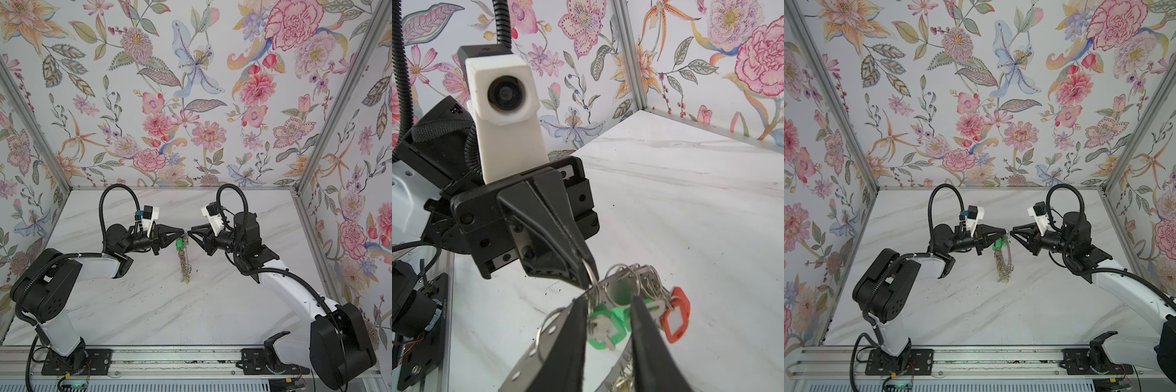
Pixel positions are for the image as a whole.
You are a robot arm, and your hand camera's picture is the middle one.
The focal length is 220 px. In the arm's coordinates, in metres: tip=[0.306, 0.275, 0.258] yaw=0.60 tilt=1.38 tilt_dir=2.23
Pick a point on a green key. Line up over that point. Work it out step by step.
Green key: at (603, 331)
Spot straight below the gripper: (614, 326)
Gap right in the picture ≈ -0.006 m
Gap up in the picture ≈ 0.000 m
Picture right, in the arm's axes = (cos(yaw), sin(yaw)) = (cos(0.60), sin(0.60)) = (0.825, 0.565)
Picture up, in the arm's axes = (-sin(yaw), cos(yaw)) = (-0.565, 0.825)
Move = gap right · picture right + gap up · picture up = -0.006 · (0.825, 0.565) + 0.000 · (-0.565, 0.825) = (-0.005, -0.003) m
Goal = tip + move = (0.306, 0.275) + (-0.005, -0.003) = (0.301, 0.272) m
Distance to move = √((-0.005)² + (-0.003)²) = 0.006 m
Lined up to begin with (within 0.02 m)? 0.006 < 0.02, so yes
